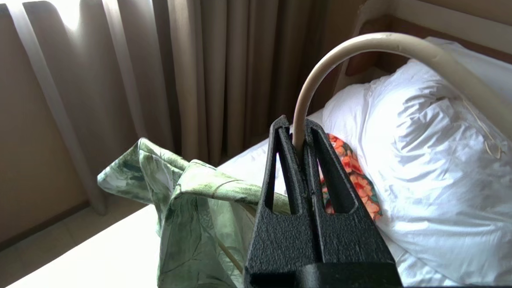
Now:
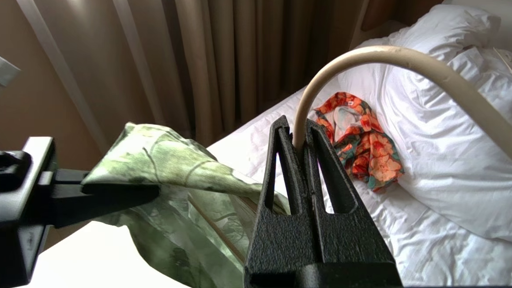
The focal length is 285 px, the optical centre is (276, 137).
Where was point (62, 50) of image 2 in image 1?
[55, 78]
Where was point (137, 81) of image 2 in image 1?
[127, 112]
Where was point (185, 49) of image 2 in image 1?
[177, 83]
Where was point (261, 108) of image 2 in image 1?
[247, 143]
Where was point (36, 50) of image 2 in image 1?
[29, 77]
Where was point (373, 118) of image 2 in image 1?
[354, 160]
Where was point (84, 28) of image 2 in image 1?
[80, 59]
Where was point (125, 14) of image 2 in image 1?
[121, 48]
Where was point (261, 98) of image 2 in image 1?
[248, 134]
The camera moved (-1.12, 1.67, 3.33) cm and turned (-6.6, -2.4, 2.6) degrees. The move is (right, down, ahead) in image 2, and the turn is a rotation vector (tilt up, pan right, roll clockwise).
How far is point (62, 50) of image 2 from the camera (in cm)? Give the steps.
In image 1: (55, 78)
Lens distortion: small
Without the rotation = (55, 78) rotated by (6.6, 2.4, -2.6) degrees = (64, 55)
Disparity in y = 55 − 50 = 5 px, too small to triangulate
Depth ≈ 132.5 cm
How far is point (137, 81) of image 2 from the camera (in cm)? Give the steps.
In image 1: (127, 112)
Lens distortion: small
Without the rotation = (127, 112) rotated by (6.6, 2.4, -2.6) degrees = (138, 86)
Disparity in y = 86 − 81 = 5 px, too small to triangulate
Depth ≈ 164.0 cm
